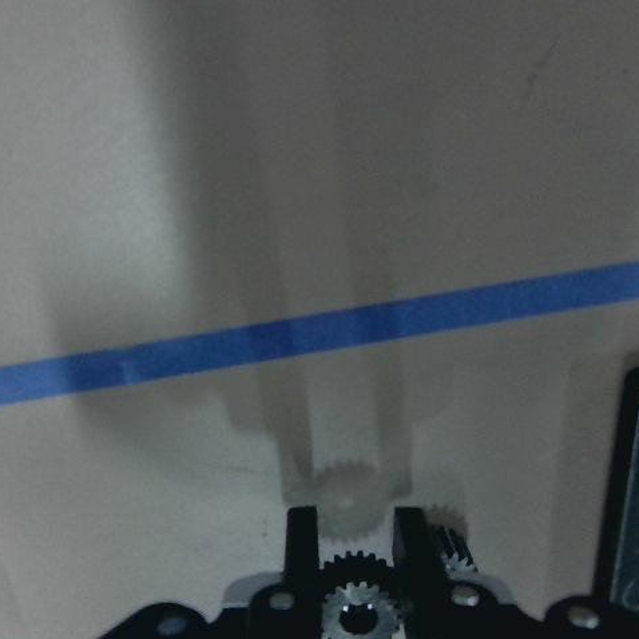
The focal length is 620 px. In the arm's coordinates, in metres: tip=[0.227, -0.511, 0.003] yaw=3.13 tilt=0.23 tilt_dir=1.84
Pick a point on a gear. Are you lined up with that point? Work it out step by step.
Gear: pixel (358, 614)
Spot straight below the gripper: (355, 545)
Gap right in the picture ≈ -0.001 m
Gap up in the picture ≈ -0.008 m
Picture right, in the arm's axes = (cos(yaw), sin(yaw)) = (cos(3.13), sin(3.13)) = (-1.000, 0.012)
Picture up, in the arm's axes = (-sin(yaw), cos(yaw)) = (-0.012, -1.000)
Move = gap right * picture right + gap up * picture up = -0.001 * (-1.000, 0.012) + (-0.008) * (-0.012, -1.000) = (0.001, 0.008) m
Target = tip + move = (0.227, -0.511) + (0.001, 0.008) = (0.228, -0.503) m
Distance to move = sqrt(0.001^2 + 0.008^2) = 0.008 m
Lined up (within 0.02 m)? 0.008 < 0.02, so yes
